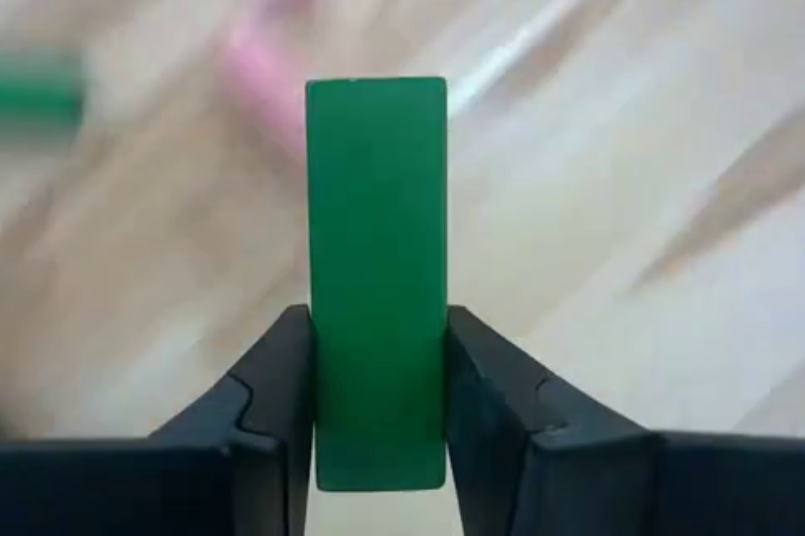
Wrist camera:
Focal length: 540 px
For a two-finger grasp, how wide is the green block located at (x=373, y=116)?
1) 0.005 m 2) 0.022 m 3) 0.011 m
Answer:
2
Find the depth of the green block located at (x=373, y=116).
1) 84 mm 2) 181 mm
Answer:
1
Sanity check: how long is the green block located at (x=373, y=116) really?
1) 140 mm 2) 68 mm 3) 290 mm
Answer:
2
